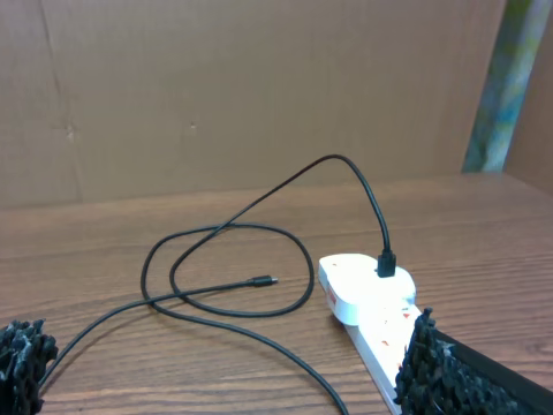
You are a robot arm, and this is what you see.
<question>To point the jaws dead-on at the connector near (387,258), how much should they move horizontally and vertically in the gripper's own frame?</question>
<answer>Right 131 mm / down 96 mm.</answer>
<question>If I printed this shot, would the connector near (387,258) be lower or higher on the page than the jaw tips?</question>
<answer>Higher.</answer>
